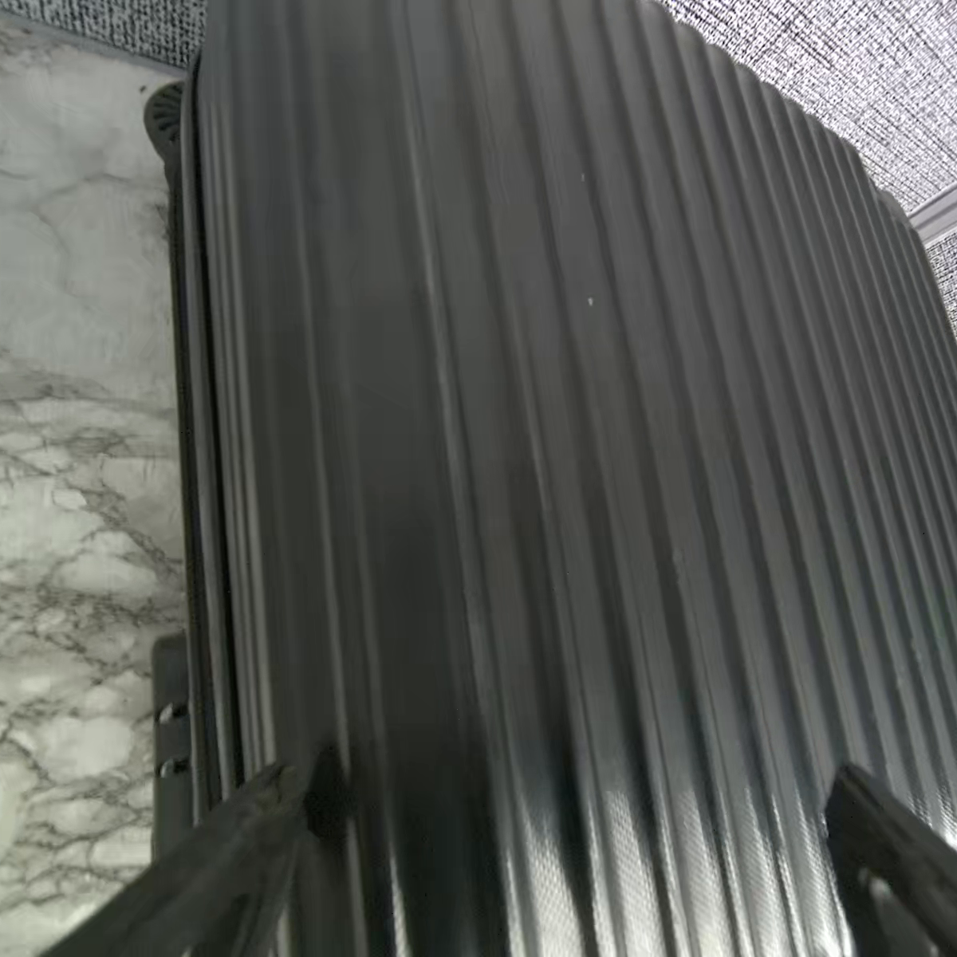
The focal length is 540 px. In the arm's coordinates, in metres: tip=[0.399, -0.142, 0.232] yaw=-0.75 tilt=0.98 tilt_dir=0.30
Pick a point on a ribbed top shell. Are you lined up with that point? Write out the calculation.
Ribbed top shell: at (598, 416)
Where the gripper would land if lowered vertically: (532, 781)
Error right in the picture ≈ 0.017 m
Error up in the picture ≈ 0.073 m
Picture right, in the arm's axes = (cos(yaw), sin(yaw)) = (cos(-0.75), sin(-0.75)) = (0.732, -0.682)
Picture up, in the arm's axes = (-sin(yaw), cos(yaw)) = (0.682, 0.732)
Move = error right × picture right + error up × picture up = 0.017 × (0.732, -0.682) + 0.073 × (0.682, 0.732) = (0.062, 0.042) m
Goal = tip + move = (0.399, -0.142) + (0.062, 0.042) = (0.461, -0.100) m
Length of the move = √(0.062² + 0.042²) = 0.075 m
Lined up (within 0.02 m)? 0.075 ≥ 0.02, so no
